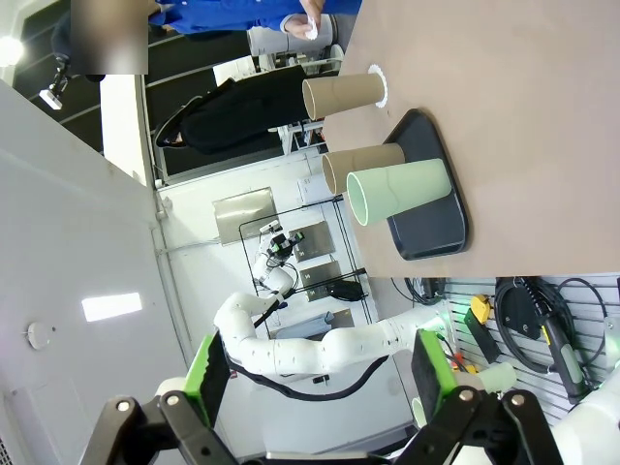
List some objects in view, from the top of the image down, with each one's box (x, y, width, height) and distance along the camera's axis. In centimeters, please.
1. brown paper cup: [302, 73, 83, 47]; 64.6 cm
2. black tray: [385, 109, 84, 152]; 62.6 cm
3. brown paper cup: [322, 143, 83, 53]; 65.1 cm
4. light green cup: [347, 159, 104, 67]; 50.8 cm
5. yellow plastic part: [471, 294, 20, 31]; 77.5 cm

